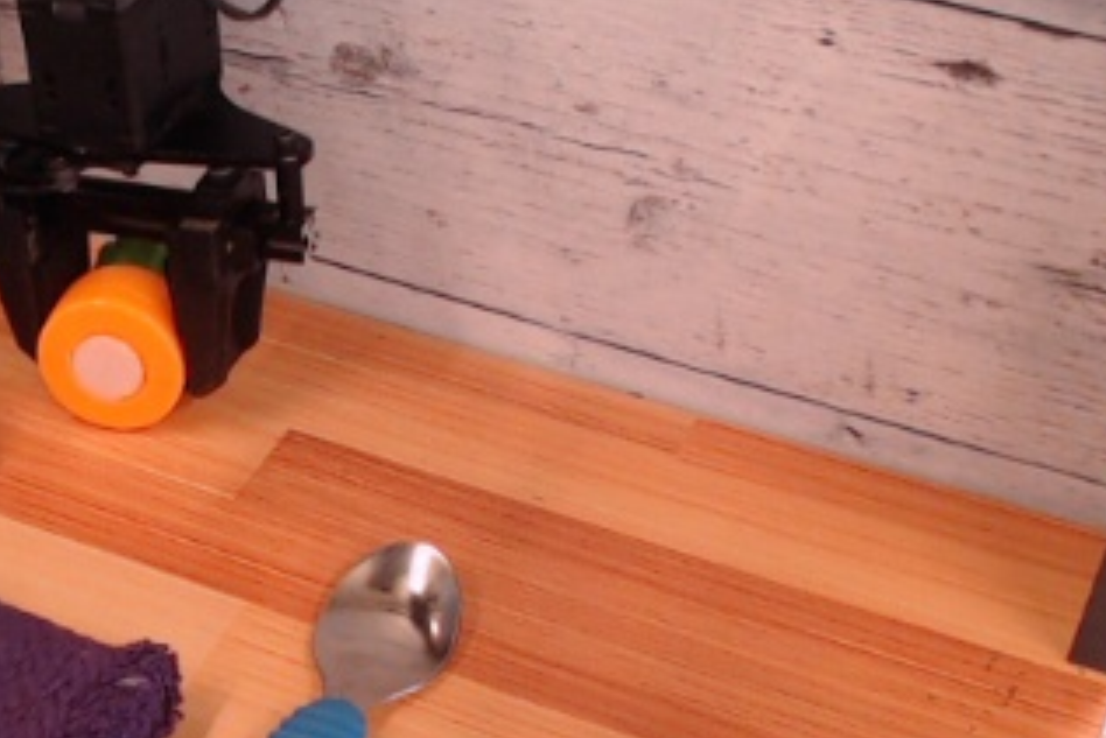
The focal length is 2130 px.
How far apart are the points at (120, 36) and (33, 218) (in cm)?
6.5
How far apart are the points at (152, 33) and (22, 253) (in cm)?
6.8
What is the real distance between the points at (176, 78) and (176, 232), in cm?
3.7
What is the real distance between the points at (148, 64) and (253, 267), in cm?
6.1
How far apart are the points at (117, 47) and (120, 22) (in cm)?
0.6
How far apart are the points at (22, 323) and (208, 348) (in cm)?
5.3
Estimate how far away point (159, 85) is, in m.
0.494
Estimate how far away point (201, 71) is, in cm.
51.3
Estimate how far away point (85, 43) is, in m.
0.480
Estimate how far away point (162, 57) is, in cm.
49.3
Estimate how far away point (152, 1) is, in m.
0.482
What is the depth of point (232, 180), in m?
0.501
